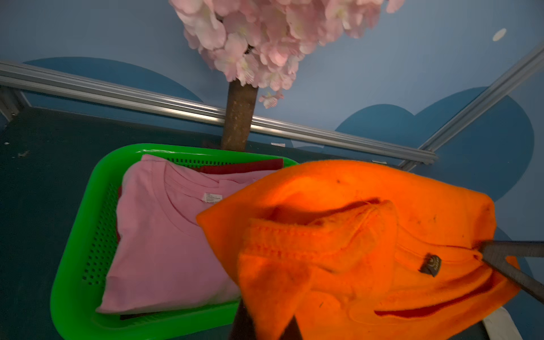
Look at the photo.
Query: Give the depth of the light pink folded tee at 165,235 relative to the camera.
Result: About 264 millimeters.
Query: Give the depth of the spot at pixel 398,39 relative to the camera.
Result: About 421 millimeters.
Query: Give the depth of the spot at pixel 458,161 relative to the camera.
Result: About 640 millimeters.
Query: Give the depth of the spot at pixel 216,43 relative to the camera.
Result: About 198 millimeters.
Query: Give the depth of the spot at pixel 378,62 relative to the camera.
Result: About 456 millimeters.
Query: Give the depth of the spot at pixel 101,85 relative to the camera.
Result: About 381 millimeters.
